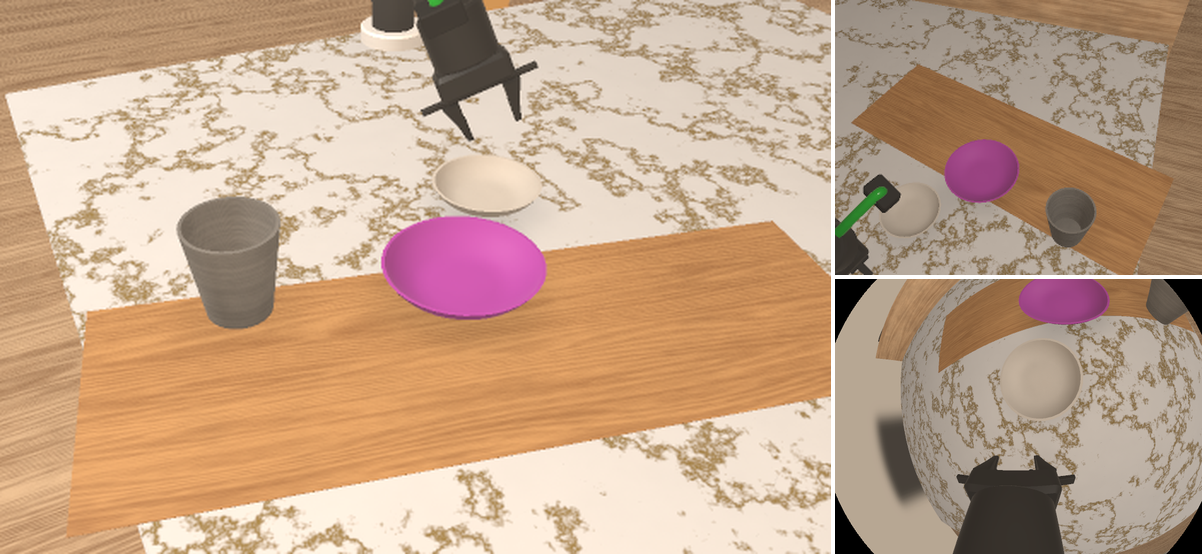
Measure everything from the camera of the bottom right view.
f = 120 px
I need to know which of point 1017,297 and point 1105,417 is farther from the camera. For point 1017,297 versus point 1105,417, the deeper object is point 1017,297.
Let me know the depth of the bowl near 1064,300. Give it in cm. In this image, the depth of the bowl near 1064,300 is roughly 12.9 cm.
the camera and point 932,411 more than 20 cm apart? yep
